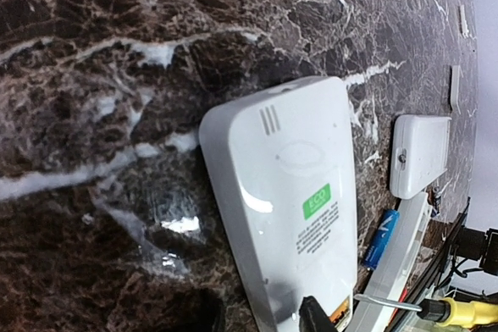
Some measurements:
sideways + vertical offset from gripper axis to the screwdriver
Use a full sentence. Lining the jaws up with the screwdriver requires a translation of 11.2 cm right and 5.2 cm down.
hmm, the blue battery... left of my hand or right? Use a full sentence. In the photo, the blue battery is found to the right of the gripper.
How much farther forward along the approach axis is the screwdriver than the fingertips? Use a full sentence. Looking down the gripper's axis, the fingertips are behind the screwdriver by 2.0 cm.
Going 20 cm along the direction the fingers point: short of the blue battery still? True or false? False
